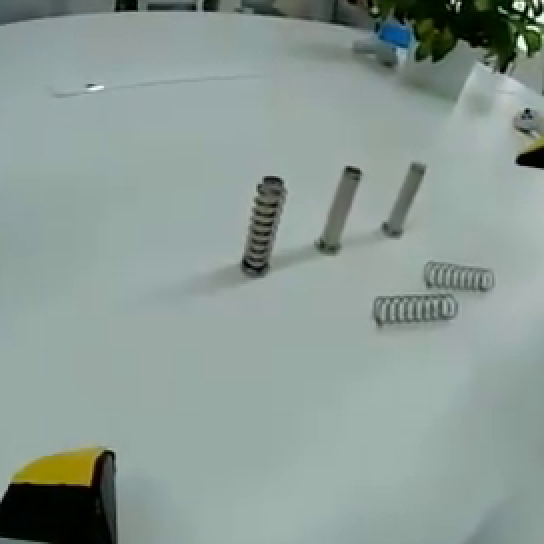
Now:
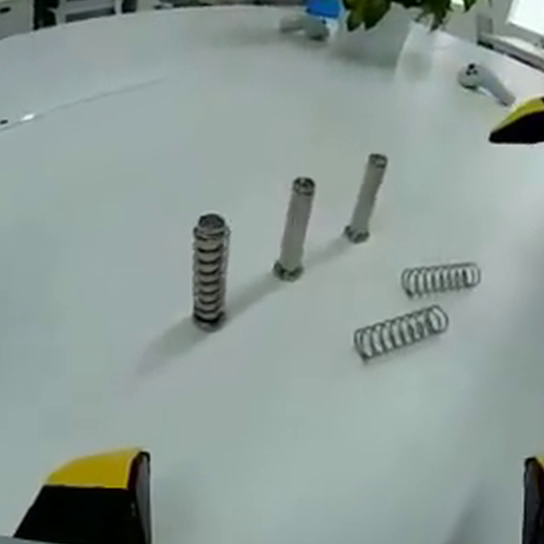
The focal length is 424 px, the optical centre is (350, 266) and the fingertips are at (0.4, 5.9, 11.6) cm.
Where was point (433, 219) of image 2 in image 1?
[464, 232]
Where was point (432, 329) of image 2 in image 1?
[443, 313]
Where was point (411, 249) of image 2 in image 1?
[438, 251]
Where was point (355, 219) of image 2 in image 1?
[392, 216]
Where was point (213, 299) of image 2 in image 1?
[262, 248]
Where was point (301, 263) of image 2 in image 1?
[340, 240]
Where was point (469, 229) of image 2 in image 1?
[493, 244]
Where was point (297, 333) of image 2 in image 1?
[326, 294]
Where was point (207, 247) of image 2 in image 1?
[266, 200]
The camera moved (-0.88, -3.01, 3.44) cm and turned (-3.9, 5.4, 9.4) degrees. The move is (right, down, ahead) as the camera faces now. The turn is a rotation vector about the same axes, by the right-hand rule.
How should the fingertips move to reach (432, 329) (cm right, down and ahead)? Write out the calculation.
In image 1: (443, 313)
Lens distortion: small
Without the rotation = (443, 313) rotated by (3.9, -5.4, -9.4) degrees = (406, 271)
Shift in y = 271 - 329 = -58 px
Pixels from centre = 271 - 266 = 5 px
Depth = (focal length * move down - pixels from centre * move ahead) / shift = (424 * (-3.01) - 5 * 3.44) / (-58) = (-1276.24 - 17.2) / (-58) = -1293.44 / (-58) = 22.3 cm
Right of the camera ~ 4.5 cm
Down from the camera ~ 3.4 cm
Offset = (right, down, depth) - fingertips = (4.5, 3.4, 22.3) - (0.4, 5.9, 11.6) = (4.1, -2.5, 10.7) cm
Between the fingers? no
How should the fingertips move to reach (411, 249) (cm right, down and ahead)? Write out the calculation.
In image 1: (438, 251)
Lens distortion: small
Without the rotation = (438, 251) rotated by (3.9, -5.4, -9.4) degrees = (392, 212)
Shift in y = 212 - 249 = -37 px
Pixels from centre = 212 - 266 = -54 px
Depth = (focal length * move down - pixels from centre * move ahead) / shift = (424 * (-3.01) - (-54) * 3.44) / (-37) = (-1276.24 - (-185.76)) / (-37) = -1090.48 / (-37) = 29.5 cm
Right of the camera = (x - centre x) * depth / focal length = (411 - 350) * 29.5 / 424 = 4.2 cm
Down from the camera = (y - centre y) * depth / focal length = (249 - 266) * 29.5 / 424 = -1.2 cm
Offset = (right, down, depth) - fingertips = (4.2, -1.2, 29.5) - (0.4, 5.9, 11.6) = (3.8, -7.1, 17.9) cm
Between the fingers? no
